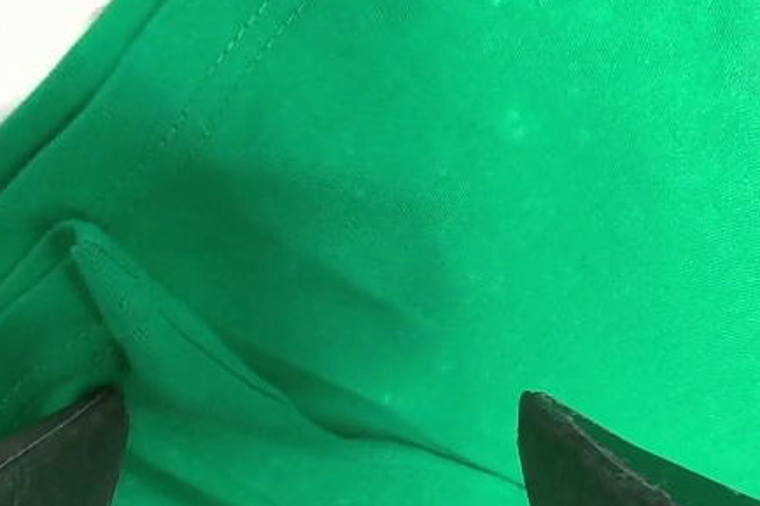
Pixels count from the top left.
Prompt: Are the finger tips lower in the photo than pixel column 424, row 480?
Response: No.

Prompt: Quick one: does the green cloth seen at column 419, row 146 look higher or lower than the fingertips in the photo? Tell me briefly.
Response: The green cloth seen at column 419, row 146 is higher in the photo.

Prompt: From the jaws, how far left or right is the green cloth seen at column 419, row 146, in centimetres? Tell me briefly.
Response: Something like 2.3 cm right.

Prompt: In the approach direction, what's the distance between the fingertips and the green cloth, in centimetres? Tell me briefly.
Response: Around 4.4 cm to go.

